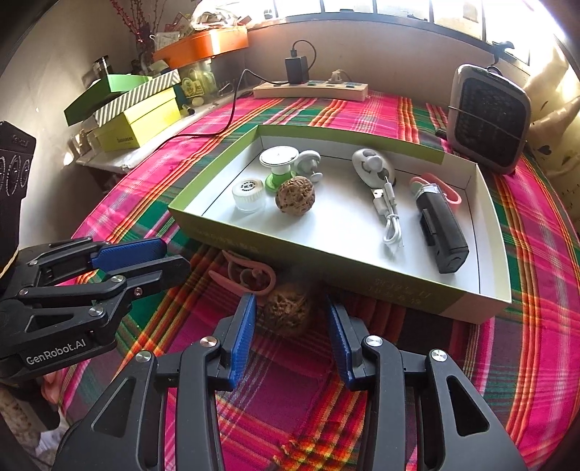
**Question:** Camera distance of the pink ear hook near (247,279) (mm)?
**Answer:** 135 mm

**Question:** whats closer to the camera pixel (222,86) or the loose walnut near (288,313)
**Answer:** The loose walnut near (288,313)

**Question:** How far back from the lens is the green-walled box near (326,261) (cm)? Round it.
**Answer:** 12 cm

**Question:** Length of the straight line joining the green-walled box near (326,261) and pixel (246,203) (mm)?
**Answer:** 91 mm

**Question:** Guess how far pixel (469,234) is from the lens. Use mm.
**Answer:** 141 mm

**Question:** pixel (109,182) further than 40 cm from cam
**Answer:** Yes

